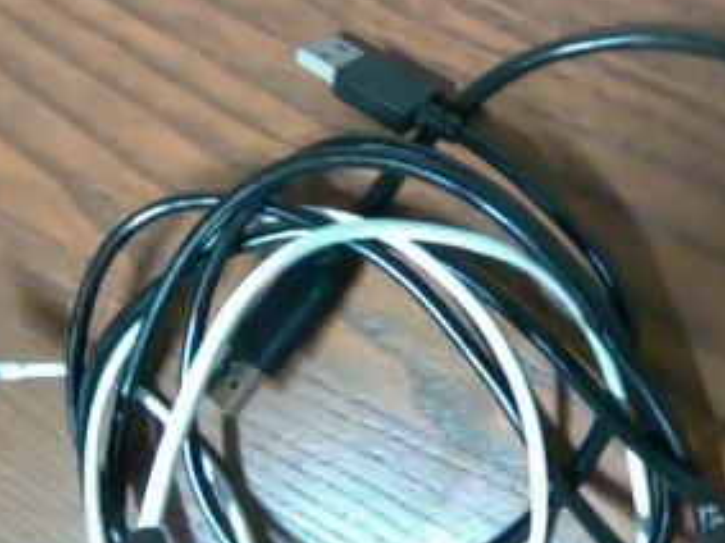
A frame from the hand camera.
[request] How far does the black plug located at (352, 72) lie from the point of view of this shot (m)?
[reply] 0.188 m
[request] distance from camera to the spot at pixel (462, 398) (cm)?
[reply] 18.2 cm
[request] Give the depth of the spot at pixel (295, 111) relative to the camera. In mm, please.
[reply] 205 mm
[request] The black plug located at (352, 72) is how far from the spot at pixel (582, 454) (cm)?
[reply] 9.7 cm
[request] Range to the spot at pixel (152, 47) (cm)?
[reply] 22.1 cm
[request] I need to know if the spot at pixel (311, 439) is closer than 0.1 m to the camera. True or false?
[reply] False
